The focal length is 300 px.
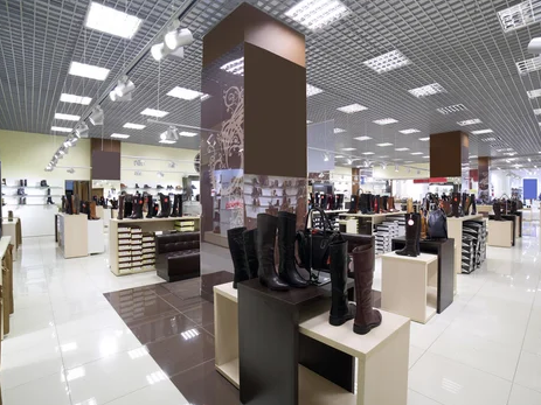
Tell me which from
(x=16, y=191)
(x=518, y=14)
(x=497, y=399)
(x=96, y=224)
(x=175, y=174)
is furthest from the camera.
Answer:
(x=175, y=174)

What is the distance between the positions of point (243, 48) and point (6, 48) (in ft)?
14.3

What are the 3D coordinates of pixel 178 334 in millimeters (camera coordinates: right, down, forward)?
(-989, 1414, 3195)

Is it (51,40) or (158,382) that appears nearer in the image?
(158,382)

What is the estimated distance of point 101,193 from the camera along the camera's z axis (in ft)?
41.8

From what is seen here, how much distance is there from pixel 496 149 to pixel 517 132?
397cm

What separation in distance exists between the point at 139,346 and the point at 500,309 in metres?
4.32

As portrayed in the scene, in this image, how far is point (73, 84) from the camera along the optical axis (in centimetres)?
630

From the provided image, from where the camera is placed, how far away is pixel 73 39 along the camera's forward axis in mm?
4483

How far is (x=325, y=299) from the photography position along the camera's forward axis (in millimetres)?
1850

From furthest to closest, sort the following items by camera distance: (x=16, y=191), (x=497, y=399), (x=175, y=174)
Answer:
(x=175, y=174) → (x=16, y=191) → (x=497, y=399)

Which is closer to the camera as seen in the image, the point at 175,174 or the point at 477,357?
the point at 477,357

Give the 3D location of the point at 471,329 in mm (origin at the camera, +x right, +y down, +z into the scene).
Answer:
(2189, 1384, 3222)

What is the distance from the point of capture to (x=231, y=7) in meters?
3.77

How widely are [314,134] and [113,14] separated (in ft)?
16.6

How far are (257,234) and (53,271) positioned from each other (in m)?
5.76

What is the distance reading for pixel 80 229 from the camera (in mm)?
7235

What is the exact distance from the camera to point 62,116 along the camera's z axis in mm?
8807

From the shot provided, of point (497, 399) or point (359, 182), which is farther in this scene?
point (359, 182)

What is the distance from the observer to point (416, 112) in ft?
27.1

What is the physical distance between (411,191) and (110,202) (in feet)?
69.1

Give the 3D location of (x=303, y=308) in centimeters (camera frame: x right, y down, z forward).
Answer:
(19, 61, 171)

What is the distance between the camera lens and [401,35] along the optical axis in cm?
438
